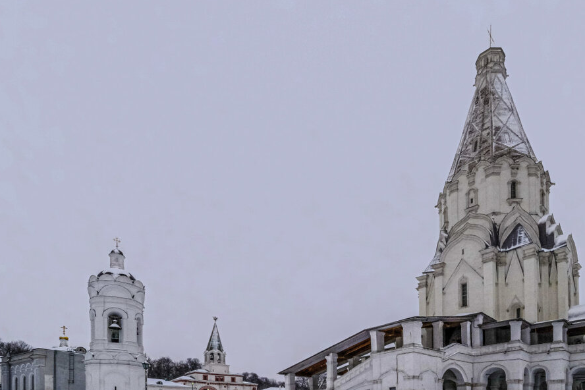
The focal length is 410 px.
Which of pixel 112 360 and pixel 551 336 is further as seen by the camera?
pixel 112 360

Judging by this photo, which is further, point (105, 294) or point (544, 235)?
point (105, 294)

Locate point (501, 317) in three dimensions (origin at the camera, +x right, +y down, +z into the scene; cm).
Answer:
(1444, 845, 2701)

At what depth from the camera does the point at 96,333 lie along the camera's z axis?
1464 inches

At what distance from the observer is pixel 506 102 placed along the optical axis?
35.1 metres

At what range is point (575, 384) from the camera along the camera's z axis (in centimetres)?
2538

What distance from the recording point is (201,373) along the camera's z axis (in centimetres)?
7775

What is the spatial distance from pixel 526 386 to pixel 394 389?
877 centimetres

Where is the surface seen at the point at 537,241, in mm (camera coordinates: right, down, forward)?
(17842, 3378, 28563)

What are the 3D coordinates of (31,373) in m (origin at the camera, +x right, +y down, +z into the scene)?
(-23.29, 16.14, 37.91)

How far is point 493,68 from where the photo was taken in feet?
122

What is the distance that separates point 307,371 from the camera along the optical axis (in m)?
30.3

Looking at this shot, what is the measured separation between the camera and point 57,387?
36991 mm

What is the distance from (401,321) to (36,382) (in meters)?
34.1

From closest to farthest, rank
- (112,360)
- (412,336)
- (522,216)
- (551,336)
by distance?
(412,336)
(551,336)
(522,216)
(112,360)

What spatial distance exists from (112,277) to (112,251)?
407 cm

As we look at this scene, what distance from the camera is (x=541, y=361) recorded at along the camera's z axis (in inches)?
881

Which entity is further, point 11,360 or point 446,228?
point 11,360

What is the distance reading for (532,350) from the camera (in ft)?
74.9

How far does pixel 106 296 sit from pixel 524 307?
3444cm

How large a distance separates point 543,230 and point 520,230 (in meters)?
2.32

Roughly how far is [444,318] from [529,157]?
670 inches

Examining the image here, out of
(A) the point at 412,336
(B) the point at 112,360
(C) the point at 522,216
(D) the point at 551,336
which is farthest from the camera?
(B) the point at 112,360
